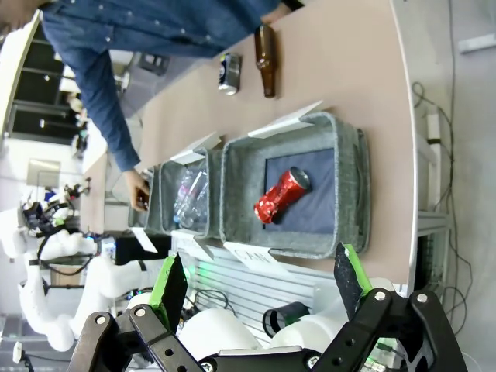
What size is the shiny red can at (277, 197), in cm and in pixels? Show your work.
Physical span: about 13.2 cm
Edge pixels: (257, 215), (306, 173)
Apparent span = sqrt((306 - 257)^2 + (215 - 173)^2) = 65 px
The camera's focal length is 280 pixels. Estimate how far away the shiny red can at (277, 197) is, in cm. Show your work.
Distance = focal length * physical span / apparent span = 280 * 13.2 / 65 = 56.9 cm
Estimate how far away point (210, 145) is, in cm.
74.7
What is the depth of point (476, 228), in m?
0.914
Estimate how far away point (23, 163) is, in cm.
427.6
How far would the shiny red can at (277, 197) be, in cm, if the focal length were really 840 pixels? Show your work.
Distance = focal length * physical span / apparent span = 840 * 13.2 / 65 = 170.6 cm
